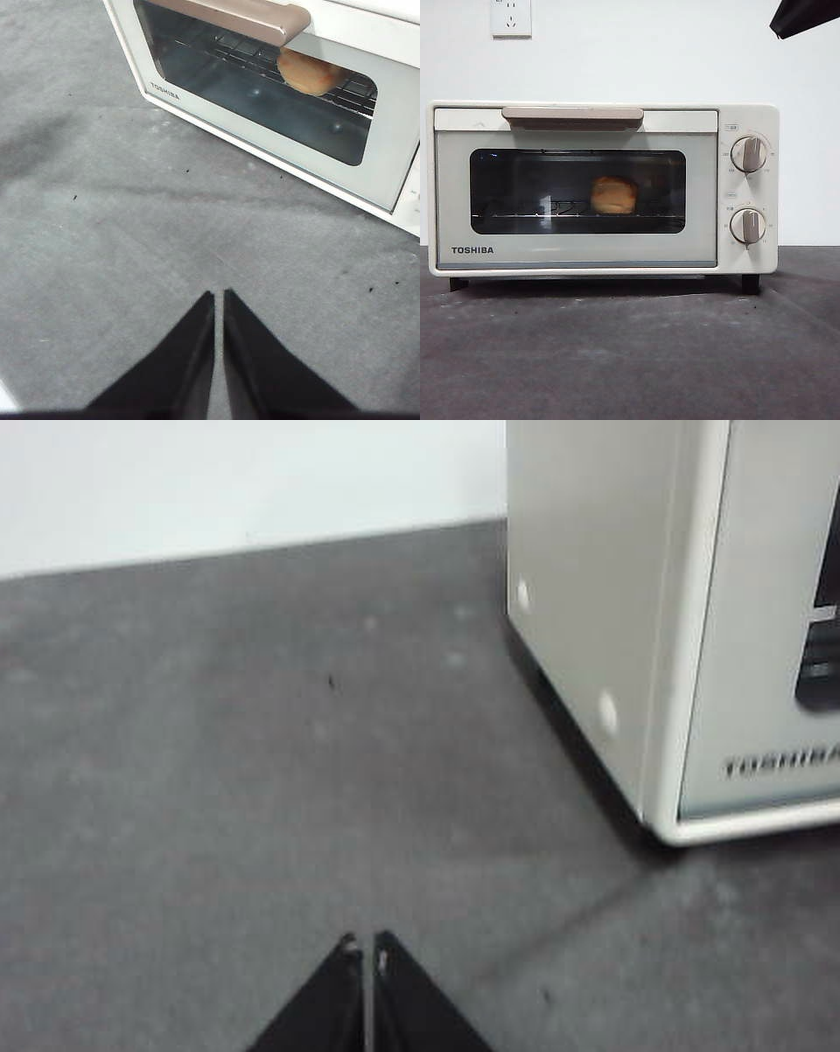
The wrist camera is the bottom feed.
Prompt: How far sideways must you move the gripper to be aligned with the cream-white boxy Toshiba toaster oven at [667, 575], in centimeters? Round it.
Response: Roughly 9 centimeters right for the cream-white boxy Toshiba toaster oven at [667, 575].

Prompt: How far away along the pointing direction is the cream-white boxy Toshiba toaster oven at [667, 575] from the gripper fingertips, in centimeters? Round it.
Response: Roughly 12 centimeters.

